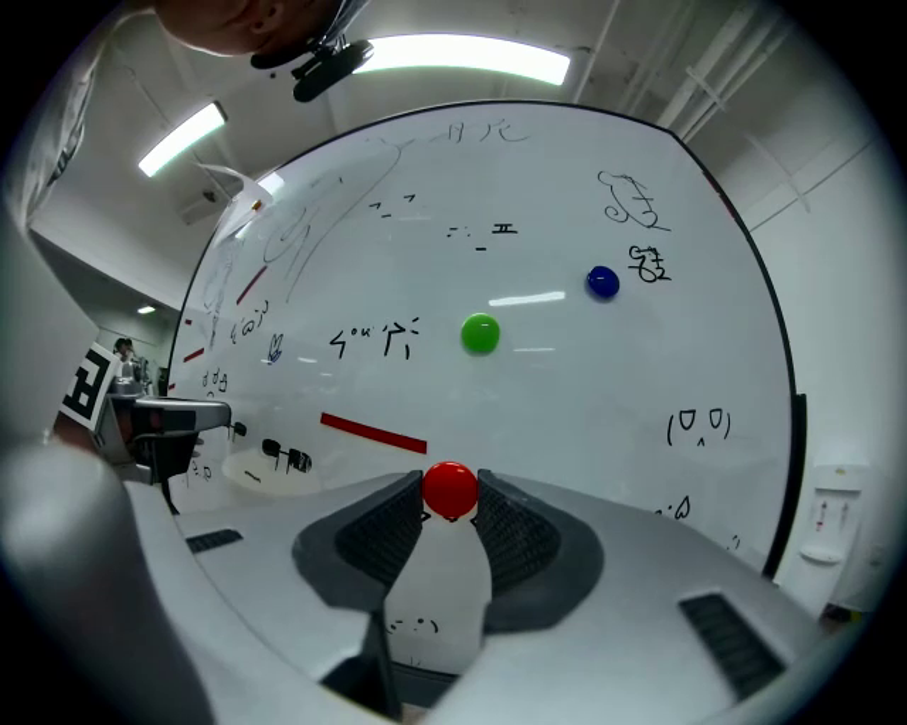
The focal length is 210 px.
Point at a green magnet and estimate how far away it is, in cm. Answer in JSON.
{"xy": [482, 333], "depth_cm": 15.9}
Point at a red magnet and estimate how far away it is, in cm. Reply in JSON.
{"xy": [449, 490], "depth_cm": 10.4}
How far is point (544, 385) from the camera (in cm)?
15.2
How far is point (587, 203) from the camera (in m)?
0.175
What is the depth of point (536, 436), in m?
0.146
